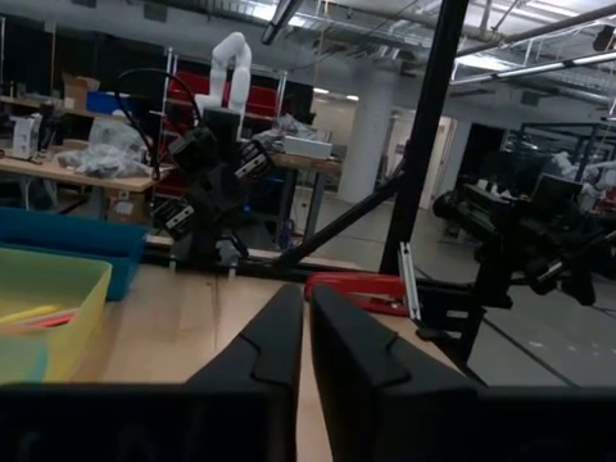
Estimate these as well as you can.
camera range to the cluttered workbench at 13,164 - 185 centimetres.
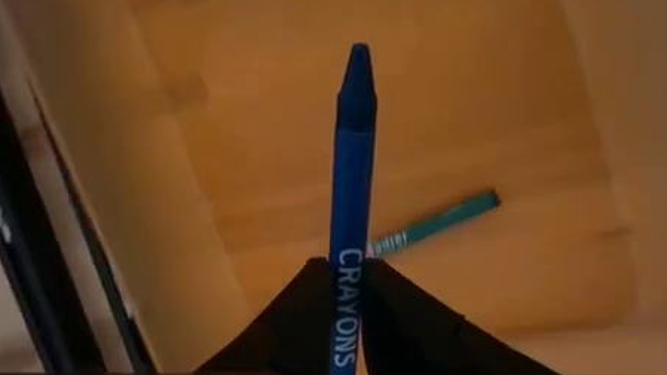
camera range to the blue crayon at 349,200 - 9 centimetres.
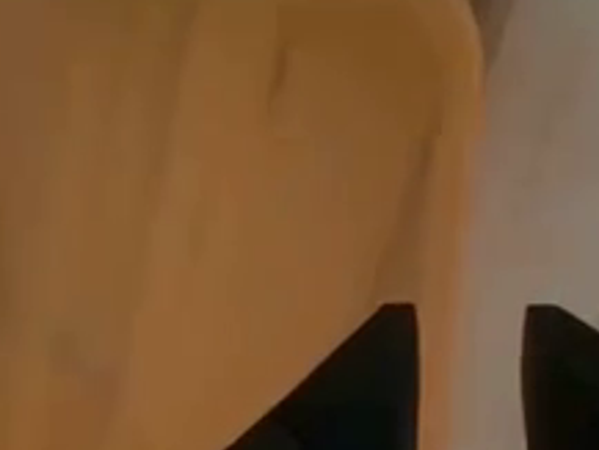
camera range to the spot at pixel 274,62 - 21 centimetres.
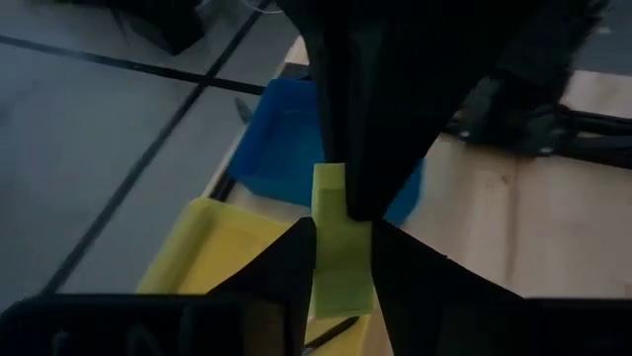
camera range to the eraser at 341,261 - 10 centimetres.
